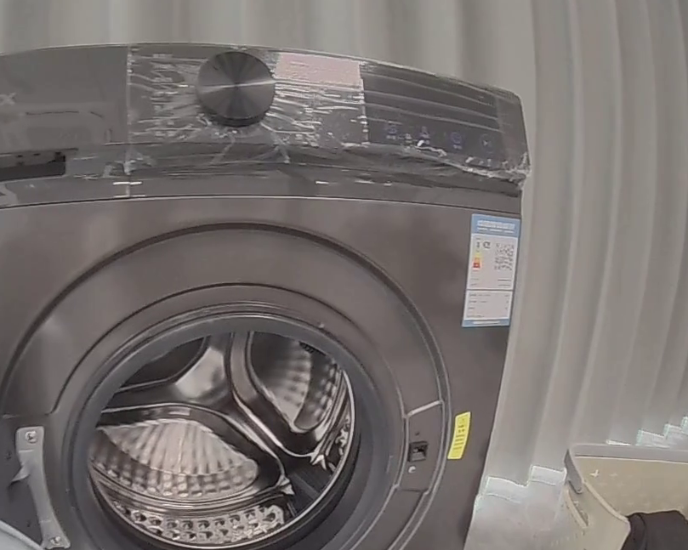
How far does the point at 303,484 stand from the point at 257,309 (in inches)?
15.61

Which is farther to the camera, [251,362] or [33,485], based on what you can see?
[251,362]

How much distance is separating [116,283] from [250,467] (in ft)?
1.587

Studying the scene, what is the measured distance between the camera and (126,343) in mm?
319

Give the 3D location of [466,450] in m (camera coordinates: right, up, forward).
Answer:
(0.142, -0.188, 0.468)

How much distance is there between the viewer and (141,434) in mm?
582

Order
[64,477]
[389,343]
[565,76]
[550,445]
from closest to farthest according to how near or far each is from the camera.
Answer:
[64,477], [389,343], [565,76], [550,445]

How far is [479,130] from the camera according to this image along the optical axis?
0.423 meters

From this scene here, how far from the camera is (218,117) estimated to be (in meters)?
0.319

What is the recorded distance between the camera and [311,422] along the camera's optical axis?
0.709 metres

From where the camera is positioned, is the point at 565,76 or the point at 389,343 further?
the point at 565,76

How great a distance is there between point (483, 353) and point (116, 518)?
43.0 cm

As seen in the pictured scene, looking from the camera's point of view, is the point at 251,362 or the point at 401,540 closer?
the point at 401,540

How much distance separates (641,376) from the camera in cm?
143.6

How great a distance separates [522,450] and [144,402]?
1038mm

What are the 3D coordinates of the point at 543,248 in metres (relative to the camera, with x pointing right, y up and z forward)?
(0.508, 0.080, 1.130)

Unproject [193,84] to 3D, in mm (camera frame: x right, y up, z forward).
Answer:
(-106, 148, 317)

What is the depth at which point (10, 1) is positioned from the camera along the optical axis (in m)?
0.547

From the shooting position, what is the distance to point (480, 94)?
1.411ft

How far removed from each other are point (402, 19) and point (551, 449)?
1.216m

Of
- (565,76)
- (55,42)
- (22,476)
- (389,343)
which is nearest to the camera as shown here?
(22,476)

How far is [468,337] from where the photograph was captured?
1.465 ft

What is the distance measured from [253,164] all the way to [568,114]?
103.7 centimetres
